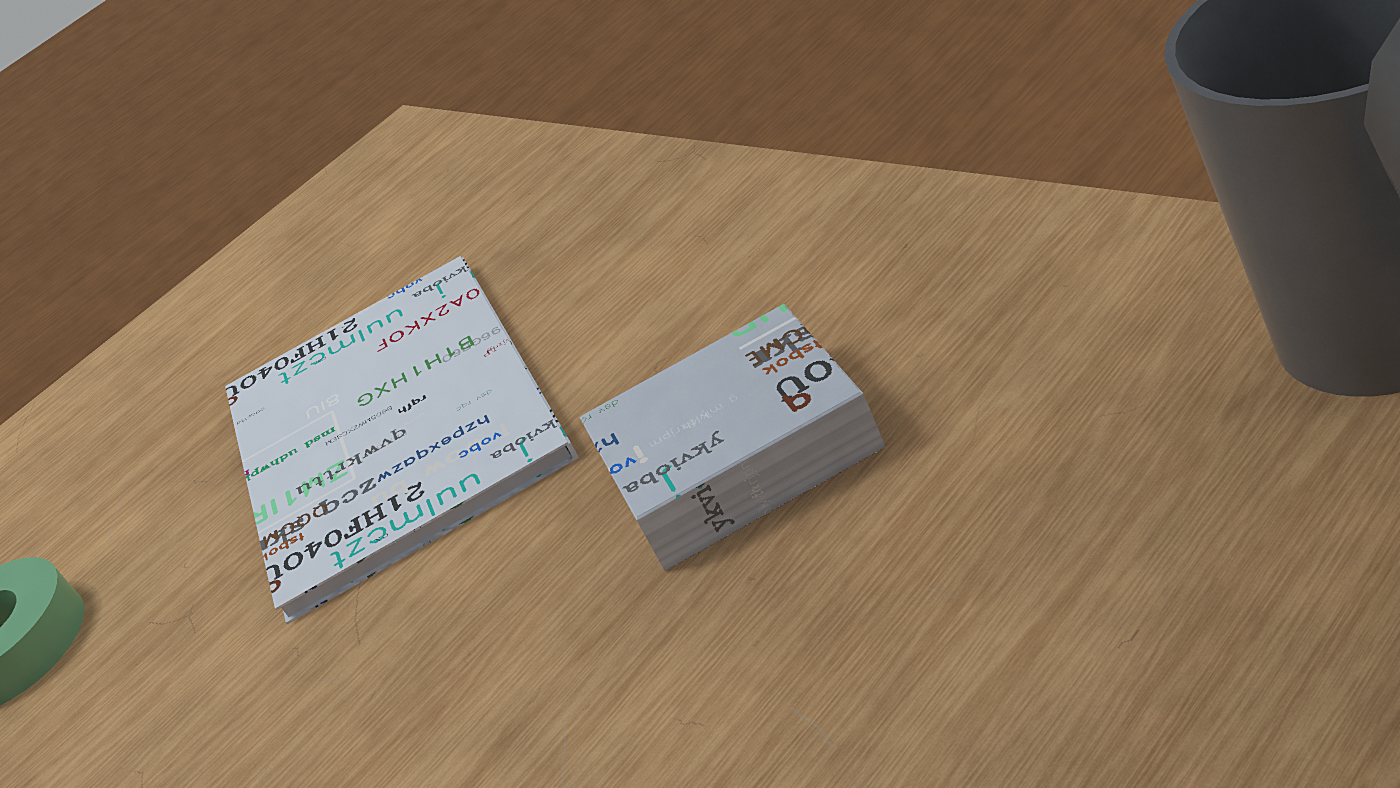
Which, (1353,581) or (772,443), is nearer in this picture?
(1353,581)

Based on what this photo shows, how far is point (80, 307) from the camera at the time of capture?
3.11m

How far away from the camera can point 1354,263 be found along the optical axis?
0.45 metres

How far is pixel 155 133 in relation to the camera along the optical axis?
12.243 feet

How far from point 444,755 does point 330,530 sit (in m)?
0.14

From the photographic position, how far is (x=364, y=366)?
0.71 metres

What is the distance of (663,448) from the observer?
0.55m

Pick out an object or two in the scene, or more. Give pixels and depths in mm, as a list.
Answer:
- box (731,434): 545 mm

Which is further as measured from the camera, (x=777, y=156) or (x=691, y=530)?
(x=777, y=156)

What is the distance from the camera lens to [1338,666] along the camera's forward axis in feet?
1.36

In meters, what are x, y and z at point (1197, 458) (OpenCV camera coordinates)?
(0.153, 0.020, 0.491)

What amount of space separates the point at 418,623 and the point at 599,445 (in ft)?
0.30

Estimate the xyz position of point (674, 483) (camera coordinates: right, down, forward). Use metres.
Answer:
(-0.009, 0.030, 0.536)

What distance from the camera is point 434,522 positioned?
607 millimetres

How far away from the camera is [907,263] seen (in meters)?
0.63

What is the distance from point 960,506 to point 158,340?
1.615 ft

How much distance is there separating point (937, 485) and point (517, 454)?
17.3 centimetres

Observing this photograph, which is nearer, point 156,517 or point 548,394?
point 548,394
